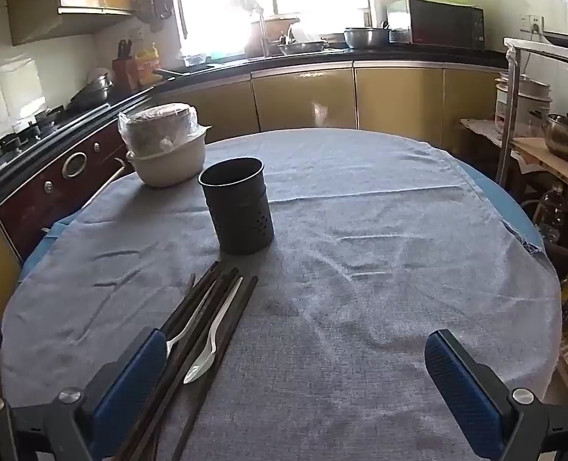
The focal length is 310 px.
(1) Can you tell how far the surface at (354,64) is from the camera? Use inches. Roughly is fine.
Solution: Approx. 45 inches.
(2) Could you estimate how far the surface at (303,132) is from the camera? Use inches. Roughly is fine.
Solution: Approx. 31 inches.
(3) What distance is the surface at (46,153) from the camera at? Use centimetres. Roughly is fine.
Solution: Approx. 56 centimetres.
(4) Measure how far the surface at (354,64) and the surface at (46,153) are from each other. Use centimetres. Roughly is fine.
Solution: Approx. 114 centimetres.
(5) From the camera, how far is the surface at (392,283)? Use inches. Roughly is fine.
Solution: Approx. 12 inches.
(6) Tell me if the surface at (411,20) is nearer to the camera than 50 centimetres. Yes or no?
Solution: No.
